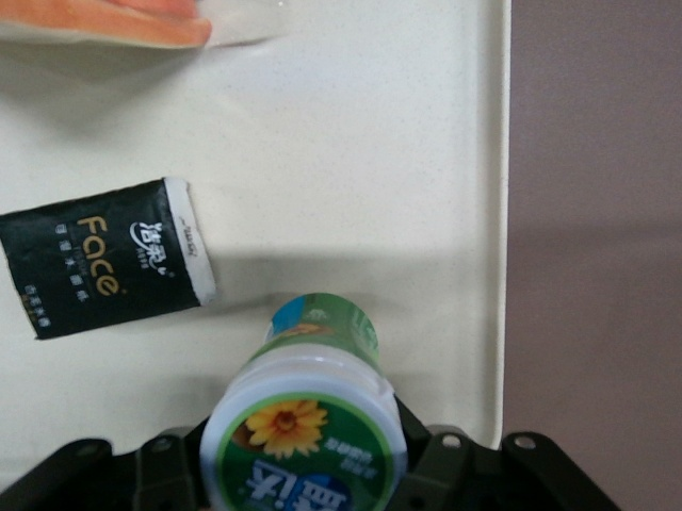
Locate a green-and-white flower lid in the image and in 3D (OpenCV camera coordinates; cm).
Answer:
[307, 431], at (-1.0, 4.5, 10.4)

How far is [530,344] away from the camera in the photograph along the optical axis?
0.194 meters

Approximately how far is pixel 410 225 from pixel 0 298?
196 millimetres

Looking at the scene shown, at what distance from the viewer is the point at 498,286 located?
18.8 centimetres

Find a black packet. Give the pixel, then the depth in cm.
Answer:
(108, 256), 15.9 cm

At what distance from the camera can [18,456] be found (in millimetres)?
206

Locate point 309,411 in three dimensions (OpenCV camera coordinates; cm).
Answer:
(-0.9, 3.9, 10.3)

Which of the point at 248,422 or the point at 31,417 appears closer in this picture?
the point at 248,422

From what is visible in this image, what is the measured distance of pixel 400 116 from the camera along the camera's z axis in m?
0.177

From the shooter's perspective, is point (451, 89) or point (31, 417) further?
point (31, 417)

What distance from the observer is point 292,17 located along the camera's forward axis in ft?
0.560

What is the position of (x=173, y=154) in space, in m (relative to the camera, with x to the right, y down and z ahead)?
(-0.076, -0.045, 0.181)

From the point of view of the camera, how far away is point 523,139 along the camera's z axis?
0.179m

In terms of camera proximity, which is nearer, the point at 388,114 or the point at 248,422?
the point at 248,422

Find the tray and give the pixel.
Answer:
(352, 160)

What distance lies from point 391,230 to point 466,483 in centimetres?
11.2

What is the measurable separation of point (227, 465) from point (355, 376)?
0.039 meters

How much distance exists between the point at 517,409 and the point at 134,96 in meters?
0.228

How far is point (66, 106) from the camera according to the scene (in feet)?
0.583

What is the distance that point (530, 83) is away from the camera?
175 mm
